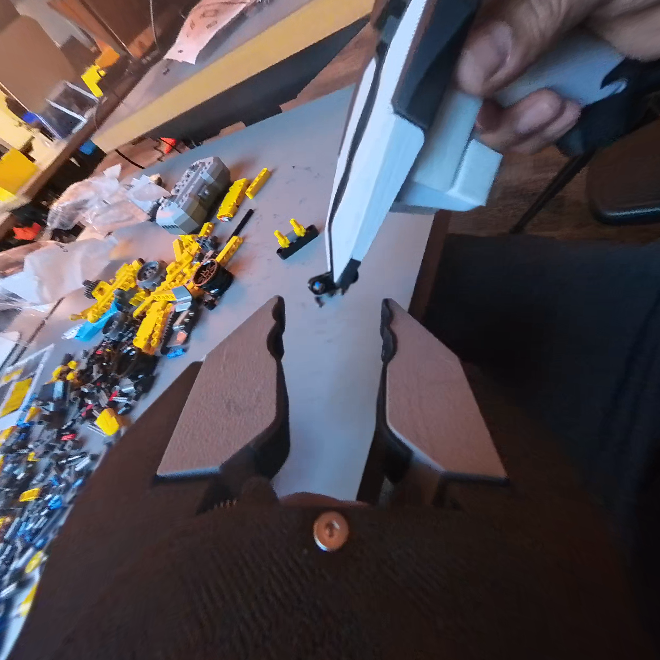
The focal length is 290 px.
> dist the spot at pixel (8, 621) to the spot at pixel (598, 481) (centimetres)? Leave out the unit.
40
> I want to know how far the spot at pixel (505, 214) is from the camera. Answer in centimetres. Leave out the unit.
92
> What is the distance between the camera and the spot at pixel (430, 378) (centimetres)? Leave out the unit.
9
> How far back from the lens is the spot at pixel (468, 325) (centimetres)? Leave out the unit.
24
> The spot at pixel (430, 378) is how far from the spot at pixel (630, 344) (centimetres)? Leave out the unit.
19
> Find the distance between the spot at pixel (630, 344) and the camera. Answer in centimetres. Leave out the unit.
18
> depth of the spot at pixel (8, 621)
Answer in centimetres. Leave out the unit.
21
